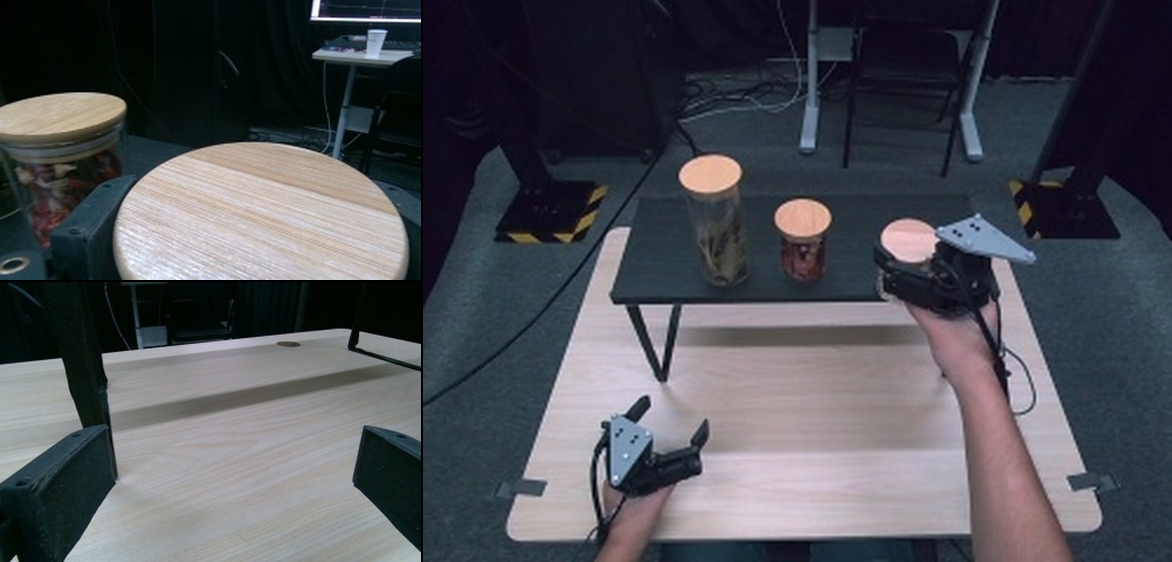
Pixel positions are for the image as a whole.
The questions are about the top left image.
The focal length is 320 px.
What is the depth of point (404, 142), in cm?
137.4
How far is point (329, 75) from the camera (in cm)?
196.7
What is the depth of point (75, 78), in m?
1.57
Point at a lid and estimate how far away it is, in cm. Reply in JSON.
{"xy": [260, 233], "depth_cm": 6.1}
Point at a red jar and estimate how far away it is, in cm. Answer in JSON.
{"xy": [55, 137], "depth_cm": 14.0}
